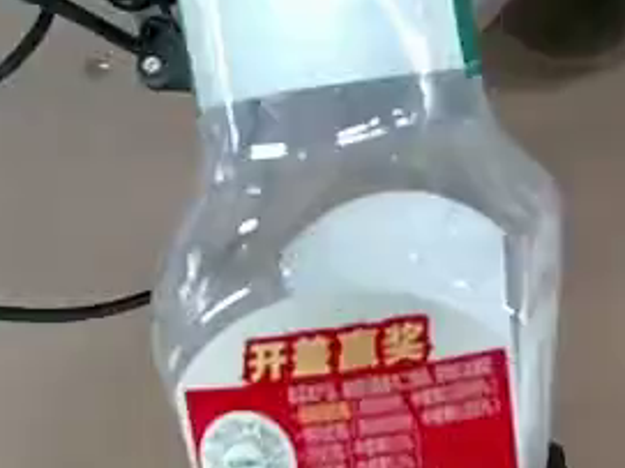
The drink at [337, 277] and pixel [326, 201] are 10 millimetres apart.
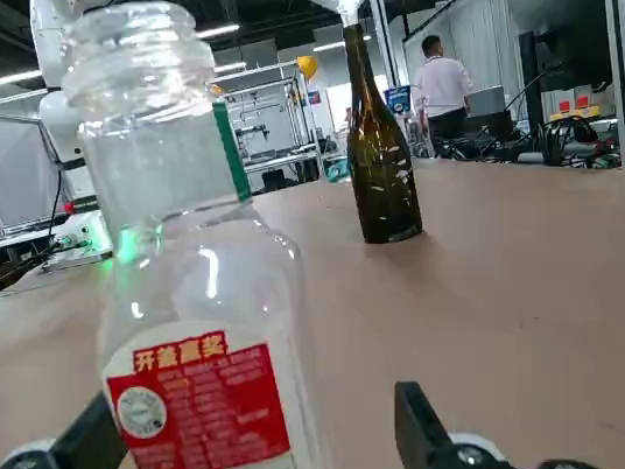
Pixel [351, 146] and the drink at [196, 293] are 562 millimetres apart.
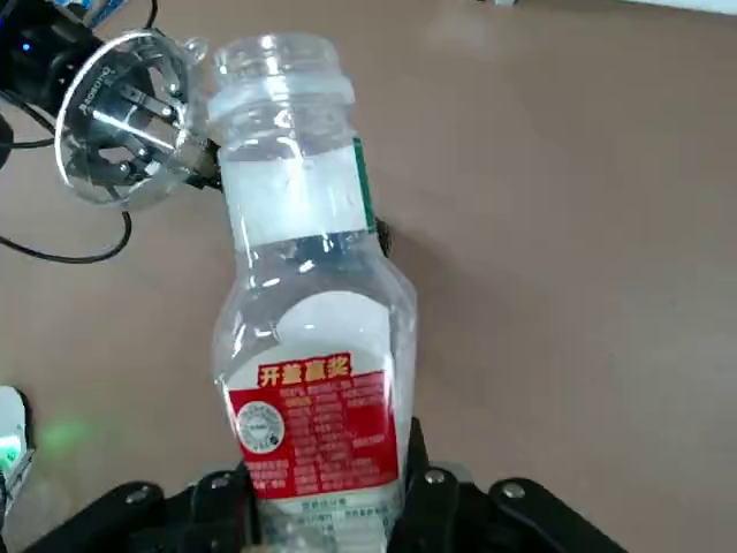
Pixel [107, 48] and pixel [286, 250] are 273 millimetres apart.
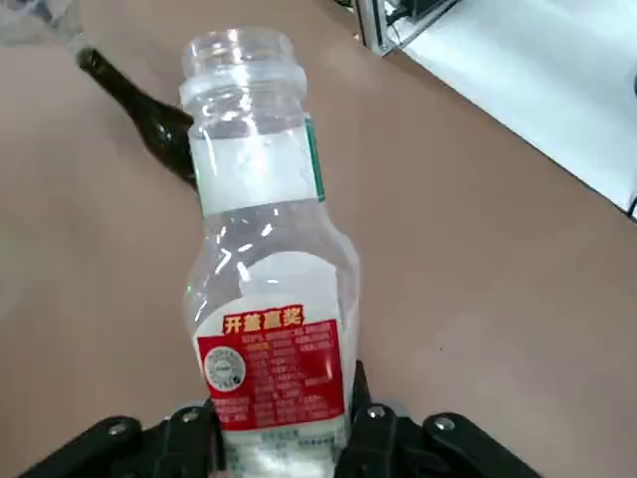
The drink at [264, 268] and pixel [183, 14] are 953 millimetres apart.
